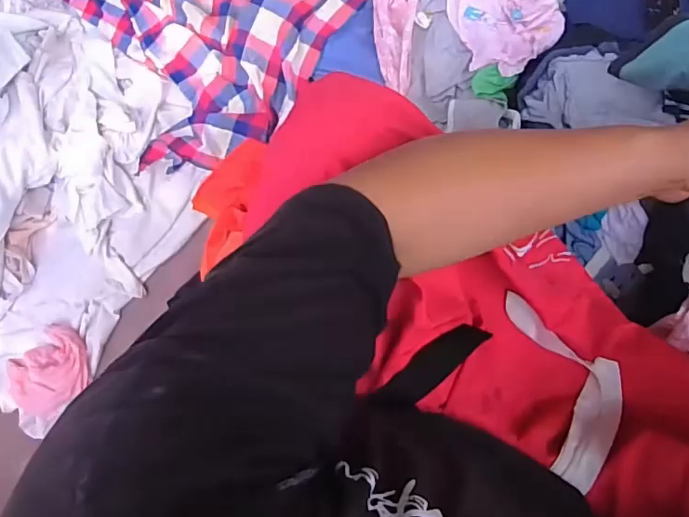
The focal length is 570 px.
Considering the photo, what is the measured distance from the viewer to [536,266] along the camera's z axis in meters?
0.588

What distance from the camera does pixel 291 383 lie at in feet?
0.877

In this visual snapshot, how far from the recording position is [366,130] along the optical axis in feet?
1.455

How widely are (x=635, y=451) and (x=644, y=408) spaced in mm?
64

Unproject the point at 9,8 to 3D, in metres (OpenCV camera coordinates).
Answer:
(-0.764, -0.536, 1.034)

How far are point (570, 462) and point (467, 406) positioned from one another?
115 mm

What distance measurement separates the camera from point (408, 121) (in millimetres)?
457

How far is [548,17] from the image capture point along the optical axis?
0.815 metres

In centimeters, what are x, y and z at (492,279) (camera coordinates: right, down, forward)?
(15.2, 2.4, 57.4)

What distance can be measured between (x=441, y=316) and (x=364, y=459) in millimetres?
180

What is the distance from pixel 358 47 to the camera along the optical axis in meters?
0.962

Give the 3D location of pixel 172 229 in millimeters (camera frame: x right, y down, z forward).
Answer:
(-333, -51, 1071)

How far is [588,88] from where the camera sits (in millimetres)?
731

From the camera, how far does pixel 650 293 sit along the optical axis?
29.50 inches

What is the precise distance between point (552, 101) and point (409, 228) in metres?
0.537

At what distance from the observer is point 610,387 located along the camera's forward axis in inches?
21.85

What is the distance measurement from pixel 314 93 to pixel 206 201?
1.881 feet

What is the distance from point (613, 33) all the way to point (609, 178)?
0.519 metres
